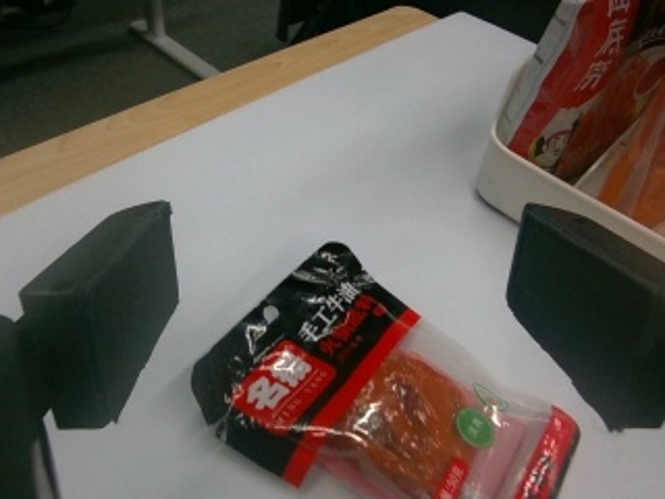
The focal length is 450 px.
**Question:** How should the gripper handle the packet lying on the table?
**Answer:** Close the jaws gently around it so the soft packaging isn't crushed or torn.

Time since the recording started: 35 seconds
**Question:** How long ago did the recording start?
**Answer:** The recording started 35 seconds ago.

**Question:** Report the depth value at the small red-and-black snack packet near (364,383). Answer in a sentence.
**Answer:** The small red-and-black snack packet near (364,383) is at a depth of 204 mm.

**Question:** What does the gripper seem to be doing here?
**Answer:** It seems to be getting ready to pick up a food packet from the table.

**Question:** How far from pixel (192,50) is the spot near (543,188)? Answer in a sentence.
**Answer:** The spot near (543,188) and pixel (192,50) are 1691 mm apart.

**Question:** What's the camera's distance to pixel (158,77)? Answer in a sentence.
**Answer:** Measured from the camera, pixel (158,77) is 1563 mm away.

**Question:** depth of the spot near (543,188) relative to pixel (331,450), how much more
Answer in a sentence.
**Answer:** The additional distance from the camera to the spot near (543,188), beyond pixel (331,450), is 94 mm.

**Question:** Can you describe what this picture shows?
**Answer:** Two dark gripper jaws are open over a white tabletop with a black, red and clear food packet on it, and a white container holding more packets sits at the right.

